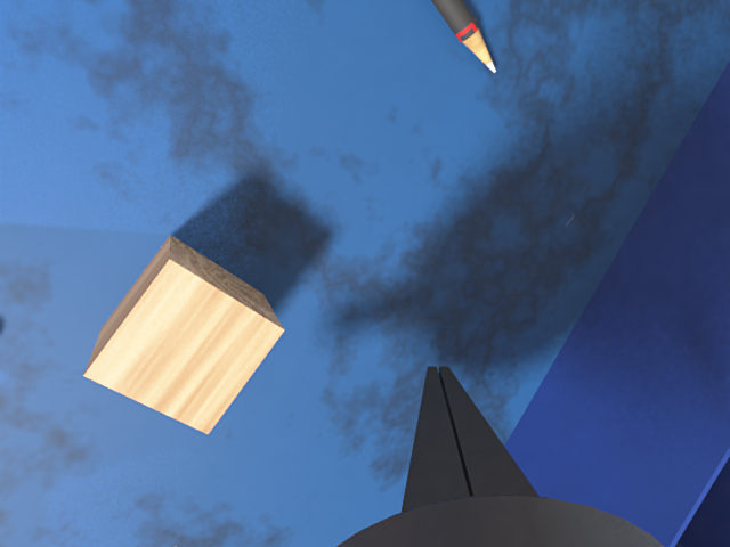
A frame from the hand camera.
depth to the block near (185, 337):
12.6 cm
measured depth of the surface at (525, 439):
21.3 cm
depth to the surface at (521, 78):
18.0 cm
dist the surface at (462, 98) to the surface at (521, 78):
2.5 cm
